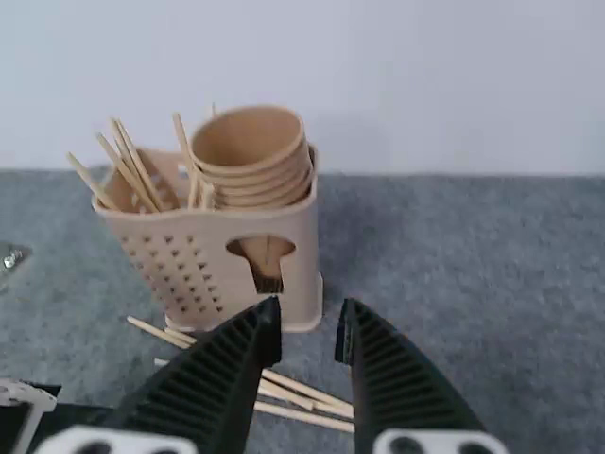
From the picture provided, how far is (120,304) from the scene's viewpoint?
0.414 m

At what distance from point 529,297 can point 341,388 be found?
178 mm

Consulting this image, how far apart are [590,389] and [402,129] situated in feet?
0.994

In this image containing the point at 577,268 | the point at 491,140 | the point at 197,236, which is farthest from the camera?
the point at 491,140

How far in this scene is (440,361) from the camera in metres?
0.340

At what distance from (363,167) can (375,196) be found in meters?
0.081

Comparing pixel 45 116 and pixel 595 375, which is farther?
pixel 45 116

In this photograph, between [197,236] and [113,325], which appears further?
[113,325]

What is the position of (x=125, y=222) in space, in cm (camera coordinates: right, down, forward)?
(-11.2, 0.0, 27.9)

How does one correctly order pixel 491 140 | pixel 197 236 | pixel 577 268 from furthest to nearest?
pixel 491 140, pixel 577 268, pixel 197 236

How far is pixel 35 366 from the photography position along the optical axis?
0.381m

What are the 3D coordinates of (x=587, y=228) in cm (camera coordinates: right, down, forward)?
(27.3, 0.5, 40.7)

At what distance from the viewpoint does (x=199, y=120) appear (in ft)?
1.671

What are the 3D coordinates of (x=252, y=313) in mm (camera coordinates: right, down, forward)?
(-13, 25, 118)

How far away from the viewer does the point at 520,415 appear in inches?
12.11

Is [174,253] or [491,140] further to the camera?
[491,140]

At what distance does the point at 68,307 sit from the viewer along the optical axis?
419mm

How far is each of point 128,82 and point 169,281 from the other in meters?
0.267

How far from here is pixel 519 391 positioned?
0.319 meters

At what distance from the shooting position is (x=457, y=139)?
489 millimetres

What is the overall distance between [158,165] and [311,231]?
12.7 cm

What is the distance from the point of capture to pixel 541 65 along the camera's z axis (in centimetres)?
42.0

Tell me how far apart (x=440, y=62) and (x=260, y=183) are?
0.270 m
